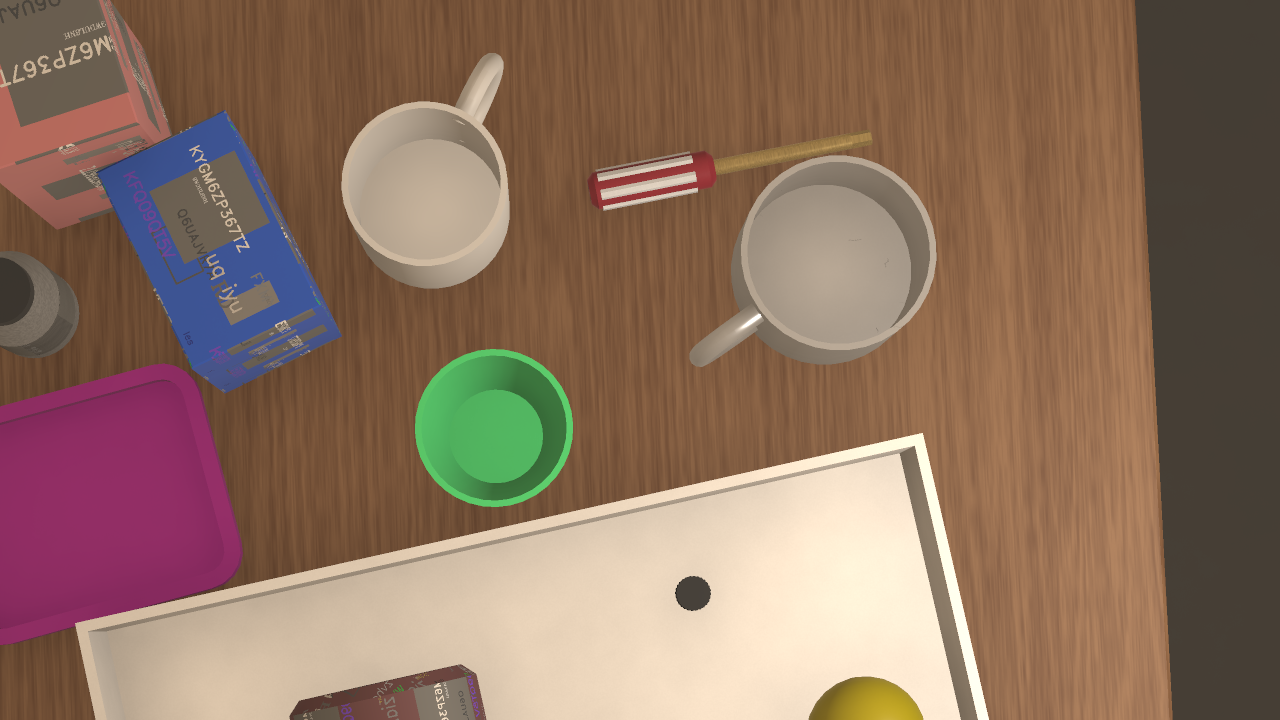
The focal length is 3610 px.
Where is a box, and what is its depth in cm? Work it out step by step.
Position in the image: (218, 253)
Edges: (152, 286), (285, 221)
Span in pixels = sqrt((285 - 152)^2 + (286 - 221)^2) = 148 px
Real span: about 6.5 cm
Depth = focal length * real span / span in pixels = 3610 * 6.5 / 148 = 158.5 cm
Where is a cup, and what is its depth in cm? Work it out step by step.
Position in the image: (494, 428)
Edges: (438, 372), (549, 483)
Span in pixels = sqrt((549 - 438)^2 + (483 - 372)^2) = 157 px
Real span: about 7.3 cm
Depth = focal length * real span / span in pixels = 3610 * 7.3 / 157 = 167.9 cm
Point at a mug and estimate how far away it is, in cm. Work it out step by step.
Position in the image: (828, 263)
Edges: (794, 358), (874, 163)
Span in pixels = sqrt((874 - 794)^2 + (358 - 163)^2) = 211 px
Real span: about 10.1 cm
Depth = focal length * real span / span in pixels = 3610 * 10.1 / 211 = 172.8 cm
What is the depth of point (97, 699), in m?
1.652
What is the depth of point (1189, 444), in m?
2.407
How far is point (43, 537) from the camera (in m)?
1.728
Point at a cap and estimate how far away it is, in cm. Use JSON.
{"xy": [693, 593], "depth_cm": 171.9}
